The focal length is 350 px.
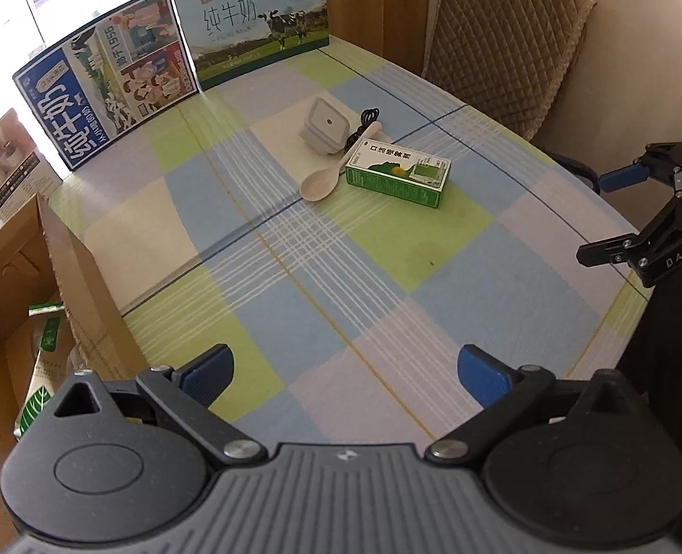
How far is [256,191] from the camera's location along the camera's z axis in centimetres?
41.8

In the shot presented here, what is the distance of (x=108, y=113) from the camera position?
451 mm

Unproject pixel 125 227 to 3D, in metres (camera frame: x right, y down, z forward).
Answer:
(-0.287, -0.062, 0.405)

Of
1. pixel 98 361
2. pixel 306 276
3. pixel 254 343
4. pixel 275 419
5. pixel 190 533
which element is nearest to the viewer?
pixel 190 533

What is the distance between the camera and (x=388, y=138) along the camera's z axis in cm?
45.4

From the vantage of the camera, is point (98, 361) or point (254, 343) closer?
point (98, 361)

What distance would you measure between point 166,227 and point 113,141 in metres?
0.271

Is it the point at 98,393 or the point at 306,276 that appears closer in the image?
the point at 98,393

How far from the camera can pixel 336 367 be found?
31.0 centimetres

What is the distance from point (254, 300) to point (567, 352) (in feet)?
1.052

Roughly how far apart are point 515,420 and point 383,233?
0.320 meters

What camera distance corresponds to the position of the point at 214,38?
18.69 inches

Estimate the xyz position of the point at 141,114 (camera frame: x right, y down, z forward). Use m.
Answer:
(-0.350, -0.280, 0.499)

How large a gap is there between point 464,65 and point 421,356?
2.939ft

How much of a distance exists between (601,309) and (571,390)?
0.325 meters

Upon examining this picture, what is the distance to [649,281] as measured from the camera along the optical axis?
6.74 inches

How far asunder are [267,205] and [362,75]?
0.318 meters

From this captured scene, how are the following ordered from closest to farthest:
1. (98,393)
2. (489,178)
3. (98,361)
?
(98,393)
(98,361)
(489,178)

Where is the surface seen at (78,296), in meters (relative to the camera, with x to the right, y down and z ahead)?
(-0.223, 0.019, 0.240)

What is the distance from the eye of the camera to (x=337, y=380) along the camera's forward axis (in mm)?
304

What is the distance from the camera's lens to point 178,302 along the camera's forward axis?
350mm

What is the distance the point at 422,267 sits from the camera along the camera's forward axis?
0.355m

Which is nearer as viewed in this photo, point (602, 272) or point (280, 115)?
point (602, 272)
